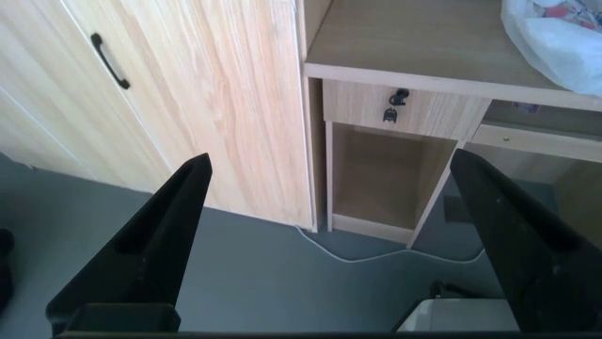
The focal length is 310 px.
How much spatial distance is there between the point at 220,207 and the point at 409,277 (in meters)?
0.668

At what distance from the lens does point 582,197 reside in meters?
1.007

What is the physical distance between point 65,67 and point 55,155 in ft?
1.734

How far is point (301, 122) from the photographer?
0.644 m

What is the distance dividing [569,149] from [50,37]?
106.3cm

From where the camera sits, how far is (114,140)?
2.874ft

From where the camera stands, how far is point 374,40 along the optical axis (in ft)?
1.905

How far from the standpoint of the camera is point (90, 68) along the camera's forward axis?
666 millimetres

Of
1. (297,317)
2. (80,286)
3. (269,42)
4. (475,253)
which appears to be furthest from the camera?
(475,253)

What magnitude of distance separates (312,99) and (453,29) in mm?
304

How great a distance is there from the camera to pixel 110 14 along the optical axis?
550mm

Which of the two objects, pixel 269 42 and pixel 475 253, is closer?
pixel 269 42

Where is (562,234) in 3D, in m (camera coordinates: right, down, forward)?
(0.072, 0.016, 0.084)

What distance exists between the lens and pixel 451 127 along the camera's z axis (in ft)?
1.963

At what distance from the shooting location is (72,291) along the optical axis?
71 mm

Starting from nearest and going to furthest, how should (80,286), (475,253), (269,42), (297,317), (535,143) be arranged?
1. (80,286)
2. (269,42)
3. (535,143)
4. (297,317)
5. (475,253)

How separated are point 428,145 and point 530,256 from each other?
93.8cm

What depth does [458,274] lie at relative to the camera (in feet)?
3.311

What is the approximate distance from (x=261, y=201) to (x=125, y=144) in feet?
1.395

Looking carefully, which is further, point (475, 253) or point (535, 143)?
point (475, 253)

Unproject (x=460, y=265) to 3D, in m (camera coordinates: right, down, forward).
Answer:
(0.539, 0.300, 1.029)

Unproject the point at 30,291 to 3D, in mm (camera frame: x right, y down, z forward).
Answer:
(-858, 368, 977)
